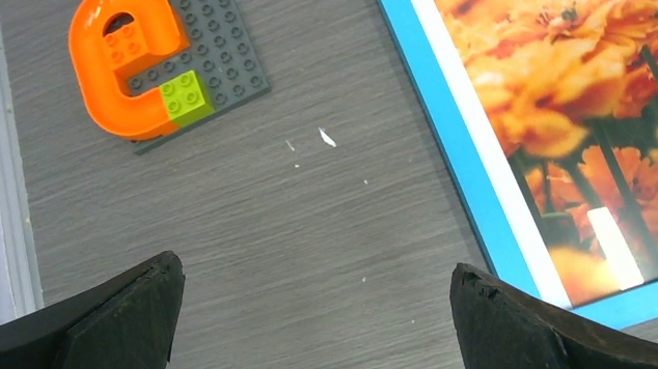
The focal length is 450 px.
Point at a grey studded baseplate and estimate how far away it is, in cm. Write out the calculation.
Position in the image: (227, 55)
Edges: (129, 83), (244, 25)
Apparent size = √((244 - 129)² + (83 - 25)²) = 129 px
Physical size ≈ 11.0 cm
Depth = focal length × physical size / apparent size = 450 × 11.0 / 129 = 38.4 cm
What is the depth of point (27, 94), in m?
0.412
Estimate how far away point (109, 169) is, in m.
0.384
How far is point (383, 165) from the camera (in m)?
0.339
